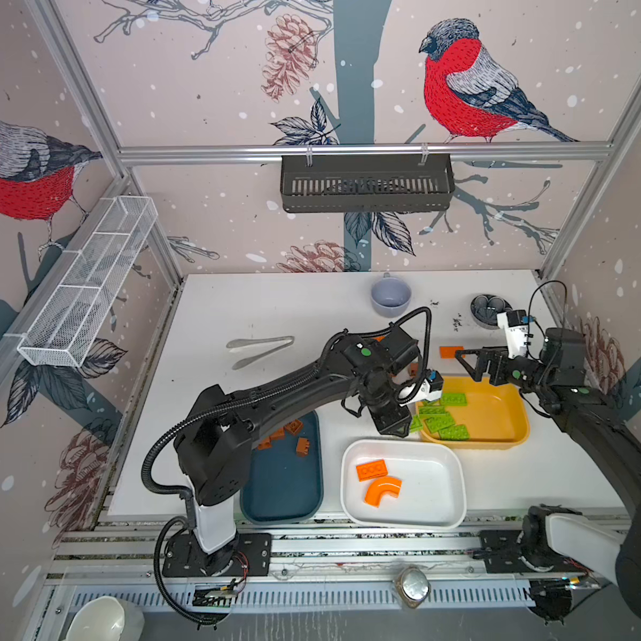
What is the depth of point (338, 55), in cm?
83.9
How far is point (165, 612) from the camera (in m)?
0.681
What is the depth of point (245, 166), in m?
1.021
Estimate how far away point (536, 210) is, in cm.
110.9
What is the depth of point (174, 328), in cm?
113.3
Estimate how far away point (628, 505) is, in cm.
46.2
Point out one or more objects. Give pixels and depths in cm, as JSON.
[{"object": "green lego brick in tray", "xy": [435, 425], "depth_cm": 90.4}, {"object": "orange flat lego plate", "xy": [376, 468], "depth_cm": 84.4}, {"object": "orange curved lego arch", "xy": [390, 485], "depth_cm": 82.8}, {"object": "green long lego brick", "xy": [460, 431], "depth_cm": 89.8}, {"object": "white wire mesh basket", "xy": [86, 296], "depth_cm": 77.6}, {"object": "white bowl at bottom", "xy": [98, 618], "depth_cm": 65.2}]
